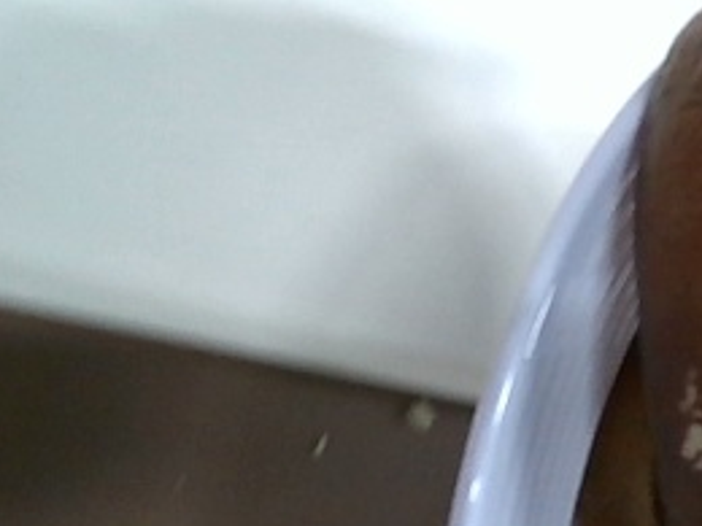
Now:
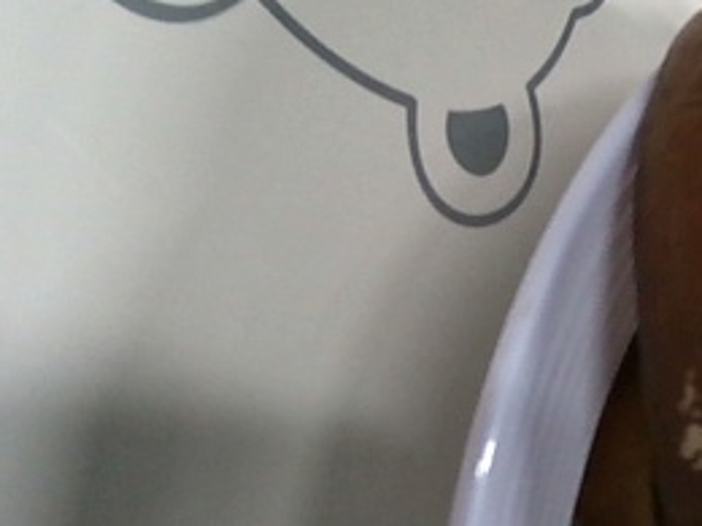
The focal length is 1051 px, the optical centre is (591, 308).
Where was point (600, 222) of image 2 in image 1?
moved
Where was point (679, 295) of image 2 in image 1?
moved
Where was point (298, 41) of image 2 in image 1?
out of view
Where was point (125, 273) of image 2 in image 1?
out of view
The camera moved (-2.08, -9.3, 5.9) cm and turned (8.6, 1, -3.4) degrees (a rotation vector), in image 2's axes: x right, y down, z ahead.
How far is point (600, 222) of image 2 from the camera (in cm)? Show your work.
Same point in image 1: it moved, so can't triangulate
Depth ≈ 14.3 cm
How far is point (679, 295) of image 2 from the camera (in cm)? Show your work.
Same point in image 1: it moved, so can't triangulate
Depth ≈ 14.3 cm
